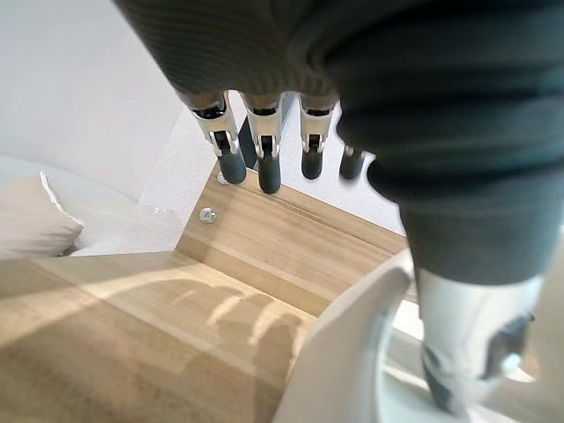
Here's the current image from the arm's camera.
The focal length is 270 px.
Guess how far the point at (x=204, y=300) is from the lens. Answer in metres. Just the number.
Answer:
0.100
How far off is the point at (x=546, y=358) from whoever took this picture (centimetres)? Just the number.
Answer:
11.1
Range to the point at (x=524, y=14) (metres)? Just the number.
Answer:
0.033
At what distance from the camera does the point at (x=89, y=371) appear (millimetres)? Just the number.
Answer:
51
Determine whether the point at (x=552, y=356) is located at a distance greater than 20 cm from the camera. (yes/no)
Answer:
No.
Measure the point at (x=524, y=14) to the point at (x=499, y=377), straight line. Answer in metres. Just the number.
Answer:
0.089
